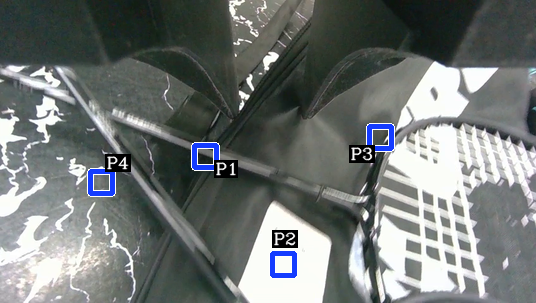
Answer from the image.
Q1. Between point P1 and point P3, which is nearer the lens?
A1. point P1

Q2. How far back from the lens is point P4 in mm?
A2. 122

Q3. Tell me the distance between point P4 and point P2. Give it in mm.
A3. 89

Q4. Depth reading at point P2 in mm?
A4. 119

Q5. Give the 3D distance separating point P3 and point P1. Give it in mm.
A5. 113

